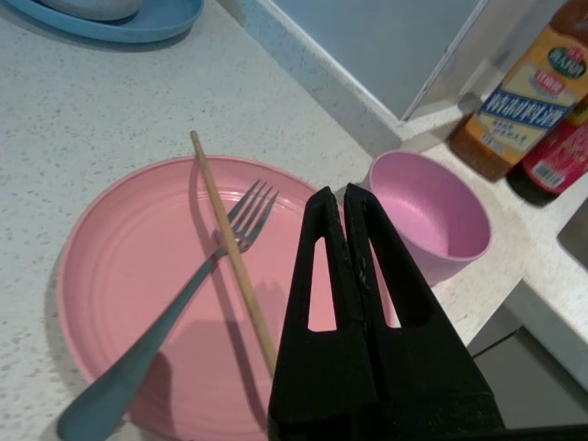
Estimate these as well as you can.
Looking at this photo, what's the depth of the spot at pixel x=91, y=428, in centimeters?

19.5 cm

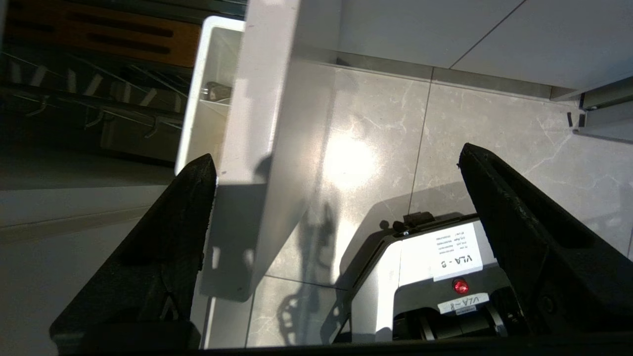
Looking at this photo, what's the depth of the spot at pixel x=296, y=322, in centimeters?

90.7 cm

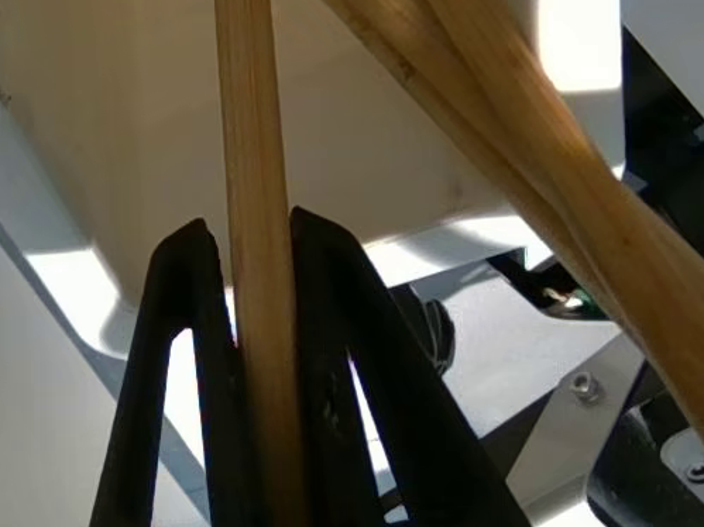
Looking at this photo, what's the depth of the spot at pixel x=43, y=338, in centimeters?

74.1 cm

